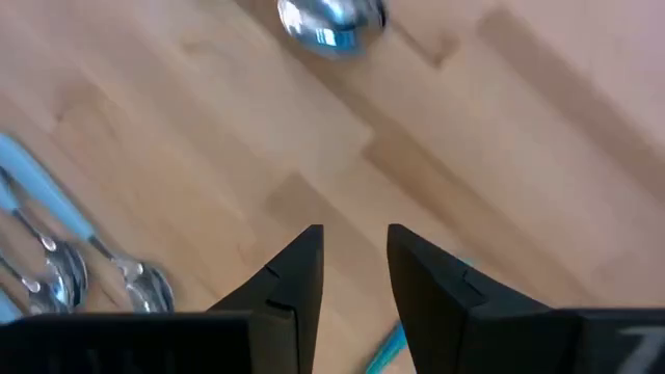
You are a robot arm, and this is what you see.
**Question:** Counting pixel columns from the left edge, does the teal handle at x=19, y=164 come before the middle column?
**Answer:** Yes.

**Question:** Should a stitched panorama frame go on the right or left edge to reveal more space on the side of the gripper opposite the teal handle?
**Answer:** Right.

